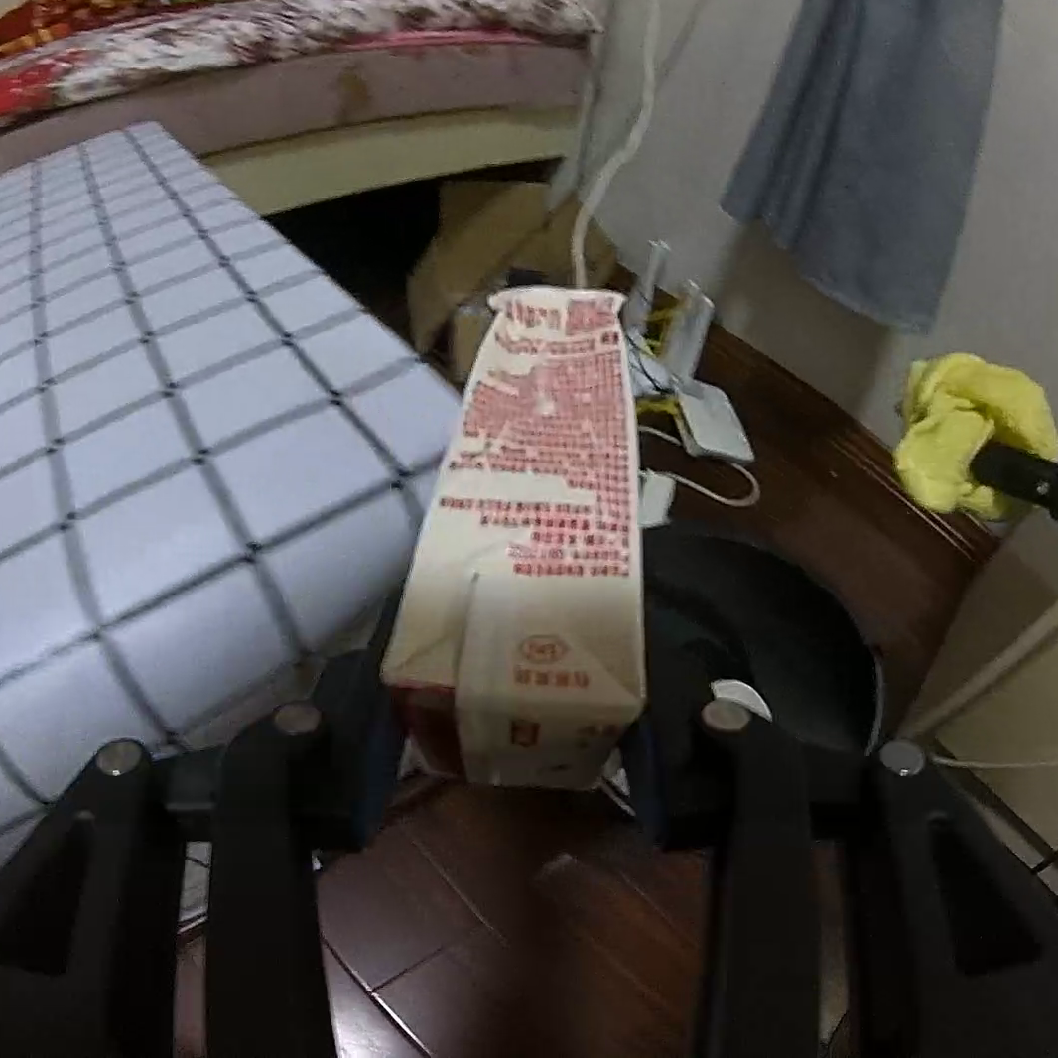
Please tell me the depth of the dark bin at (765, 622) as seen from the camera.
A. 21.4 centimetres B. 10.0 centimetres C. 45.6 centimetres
C
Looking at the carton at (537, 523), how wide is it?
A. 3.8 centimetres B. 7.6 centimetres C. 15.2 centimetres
A
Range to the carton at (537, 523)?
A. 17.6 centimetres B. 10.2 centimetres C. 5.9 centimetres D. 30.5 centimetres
B
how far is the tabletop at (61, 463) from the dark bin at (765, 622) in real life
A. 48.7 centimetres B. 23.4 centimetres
A
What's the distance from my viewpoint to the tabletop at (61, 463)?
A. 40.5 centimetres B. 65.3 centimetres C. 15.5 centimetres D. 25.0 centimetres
C
